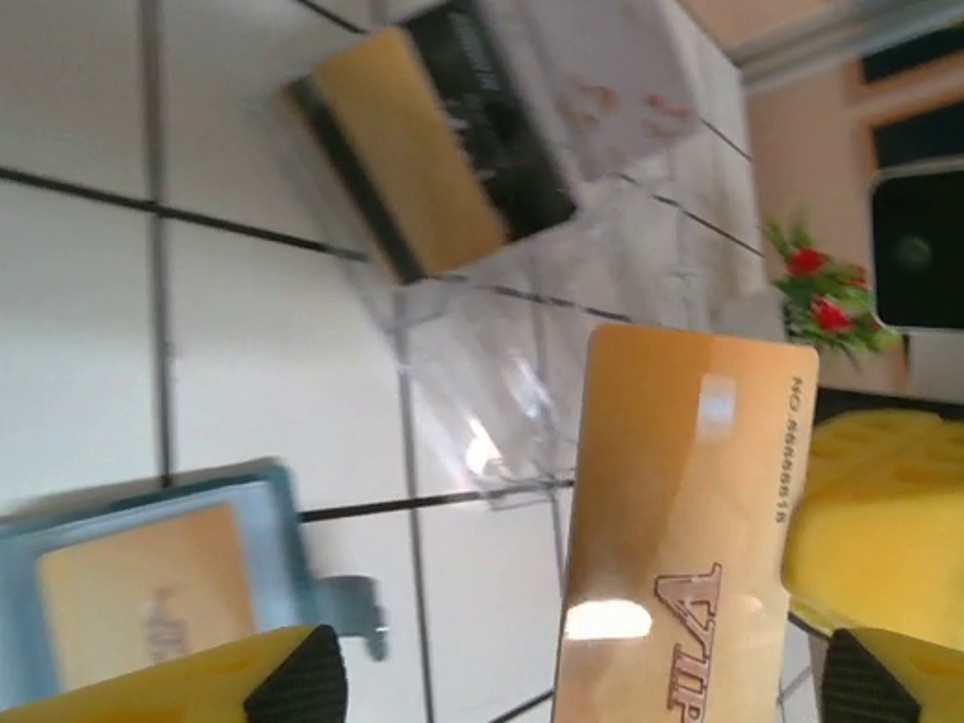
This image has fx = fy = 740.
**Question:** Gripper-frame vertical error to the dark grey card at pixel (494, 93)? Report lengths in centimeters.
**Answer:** up 5

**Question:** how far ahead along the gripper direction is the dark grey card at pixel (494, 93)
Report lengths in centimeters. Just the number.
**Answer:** 22

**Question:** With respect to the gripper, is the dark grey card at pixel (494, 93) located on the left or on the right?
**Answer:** left

